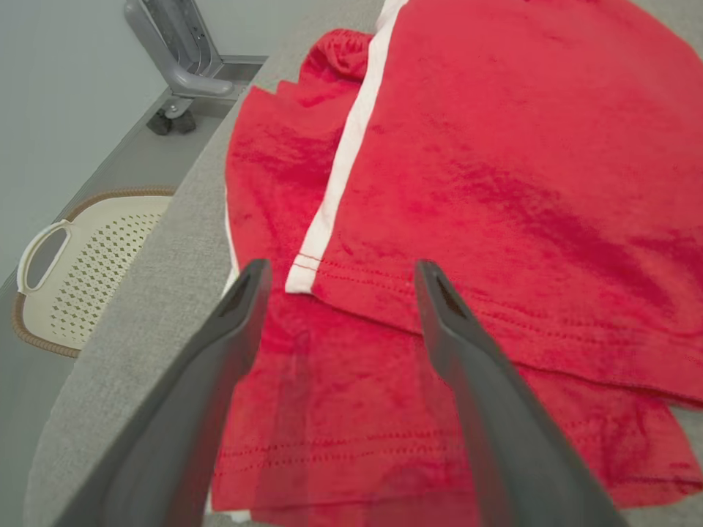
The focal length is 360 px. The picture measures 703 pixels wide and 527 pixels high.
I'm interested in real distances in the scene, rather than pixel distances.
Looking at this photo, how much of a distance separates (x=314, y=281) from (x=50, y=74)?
0.691 meters

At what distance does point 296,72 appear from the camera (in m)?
0.245

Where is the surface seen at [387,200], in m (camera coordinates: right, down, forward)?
(0.015, -0.026, 0.148)

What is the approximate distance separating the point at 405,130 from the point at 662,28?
0.131 meters

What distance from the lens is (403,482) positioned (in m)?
0.115

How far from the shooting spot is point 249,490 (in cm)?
12.1

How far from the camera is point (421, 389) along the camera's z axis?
124mm

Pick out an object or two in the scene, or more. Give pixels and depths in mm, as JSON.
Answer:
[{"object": "basket", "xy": [82, 278], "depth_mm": 524}, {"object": "garment", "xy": [521, 184], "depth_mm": 133}]

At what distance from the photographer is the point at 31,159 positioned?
53.0 centimetres

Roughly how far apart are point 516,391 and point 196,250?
169 mm

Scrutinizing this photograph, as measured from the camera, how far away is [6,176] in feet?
1.661

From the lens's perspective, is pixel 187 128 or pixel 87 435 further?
pixel 187 128

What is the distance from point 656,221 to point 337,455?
0.128m

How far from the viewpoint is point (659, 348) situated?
0.362ft

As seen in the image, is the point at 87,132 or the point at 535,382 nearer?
the point at 535,382

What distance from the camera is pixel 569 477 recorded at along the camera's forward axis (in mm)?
54

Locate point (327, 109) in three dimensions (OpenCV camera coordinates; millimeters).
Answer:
(-12, -77, 175)

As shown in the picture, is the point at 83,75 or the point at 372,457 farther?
the point at 83,75
